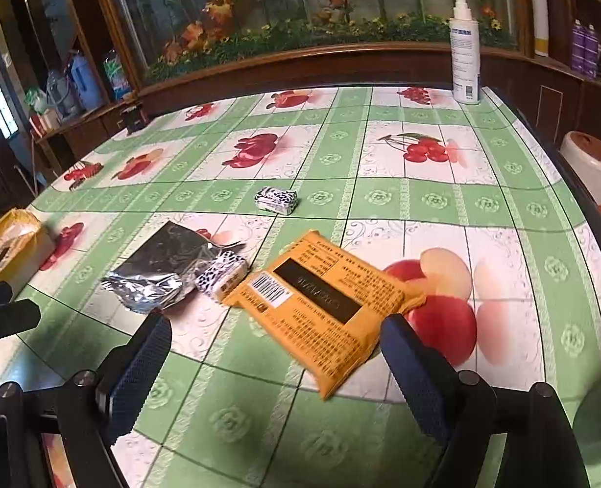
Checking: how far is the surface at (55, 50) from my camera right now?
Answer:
1308 millimeters
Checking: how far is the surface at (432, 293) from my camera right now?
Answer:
174 millimeters
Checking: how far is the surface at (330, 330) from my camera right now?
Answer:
150 millimeters
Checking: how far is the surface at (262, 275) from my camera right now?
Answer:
185 millimeters
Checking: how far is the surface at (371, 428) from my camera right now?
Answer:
125 millimeters
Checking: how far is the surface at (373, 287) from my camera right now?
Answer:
163 millimeters
